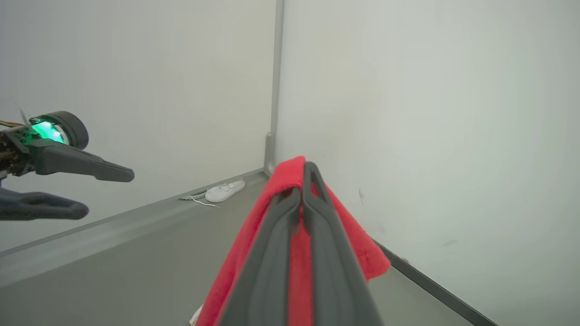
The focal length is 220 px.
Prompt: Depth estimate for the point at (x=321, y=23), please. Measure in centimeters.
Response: The camera is 66 cm from the point at (x=321, y=23).

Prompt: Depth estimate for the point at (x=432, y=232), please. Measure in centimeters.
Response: The camera is 59 cm from the point at (x=432, y=232).

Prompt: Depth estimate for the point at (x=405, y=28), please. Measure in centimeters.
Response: The camera is 50 cm from the point at (x=405, y=28).

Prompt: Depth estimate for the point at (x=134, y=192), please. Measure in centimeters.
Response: The camera is 69 cm from the point at (x=134, y=192).

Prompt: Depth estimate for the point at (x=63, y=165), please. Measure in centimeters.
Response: The camera is 16 cm from the point at (x=63, y=165).

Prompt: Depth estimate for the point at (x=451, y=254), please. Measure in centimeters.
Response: The camera is 56 cm from the point at (x=451, y=254).

